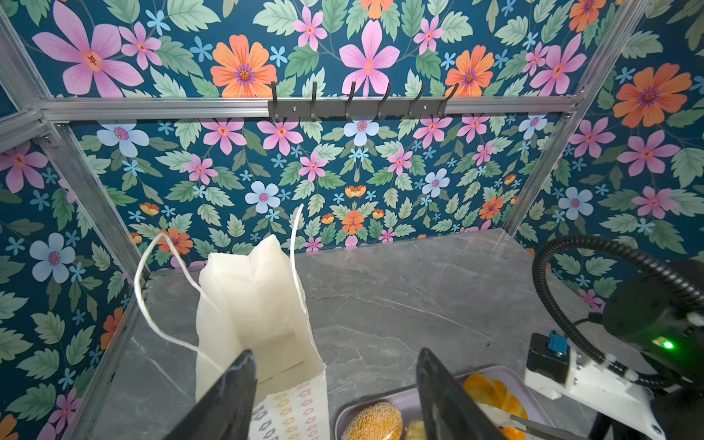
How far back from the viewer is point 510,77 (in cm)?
59.9

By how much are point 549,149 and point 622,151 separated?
0.157 metres

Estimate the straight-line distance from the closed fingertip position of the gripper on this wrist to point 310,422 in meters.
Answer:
0.272

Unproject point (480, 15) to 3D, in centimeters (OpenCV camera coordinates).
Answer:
(29.7, -40.1, 50.9)

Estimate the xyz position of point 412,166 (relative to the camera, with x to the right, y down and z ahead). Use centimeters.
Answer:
(20.8, -14.6, 68.9)

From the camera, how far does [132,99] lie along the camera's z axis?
0.456m

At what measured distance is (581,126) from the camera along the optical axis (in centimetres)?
67.8

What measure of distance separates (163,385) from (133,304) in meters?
0.281

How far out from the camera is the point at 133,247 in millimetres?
635

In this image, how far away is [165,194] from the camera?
0.579 meters

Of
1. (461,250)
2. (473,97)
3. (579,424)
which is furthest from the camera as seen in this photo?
(461,250)

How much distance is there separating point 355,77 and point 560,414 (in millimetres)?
730

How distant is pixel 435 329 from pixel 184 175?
2.197 ft

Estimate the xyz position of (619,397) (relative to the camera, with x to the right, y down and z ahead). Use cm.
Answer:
(24.8, 14.3, 21.5)

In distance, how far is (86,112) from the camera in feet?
1.442

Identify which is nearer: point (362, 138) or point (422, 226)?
point (362, 138)

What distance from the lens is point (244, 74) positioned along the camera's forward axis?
47.9cm

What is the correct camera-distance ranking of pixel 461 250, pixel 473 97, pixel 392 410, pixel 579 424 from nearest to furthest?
pixel 392 410 → pixel 579 424 → pixel 473 97 → pixel 461 250

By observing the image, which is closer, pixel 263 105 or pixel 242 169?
pixel 263 105

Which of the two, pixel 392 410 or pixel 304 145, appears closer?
pixel 392 410

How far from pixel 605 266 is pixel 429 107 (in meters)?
0.622

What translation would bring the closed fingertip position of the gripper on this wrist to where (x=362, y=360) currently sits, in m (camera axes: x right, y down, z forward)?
(0.052, 0.218, 0.418)

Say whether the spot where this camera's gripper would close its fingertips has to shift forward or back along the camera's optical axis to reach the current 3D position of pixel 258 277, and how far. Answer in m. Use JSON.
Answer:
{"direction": "forward", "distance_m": 0.290}

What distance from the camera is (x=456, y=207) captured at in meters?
0.808

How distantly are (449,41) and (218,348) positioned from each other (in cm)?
66.9

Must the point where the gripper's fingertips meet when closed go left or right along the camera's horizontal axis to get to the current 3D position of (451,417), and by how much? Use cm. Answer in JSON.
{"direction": "right", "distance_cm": 3.2}

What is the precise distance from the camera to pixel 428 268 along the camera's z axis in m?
0.716
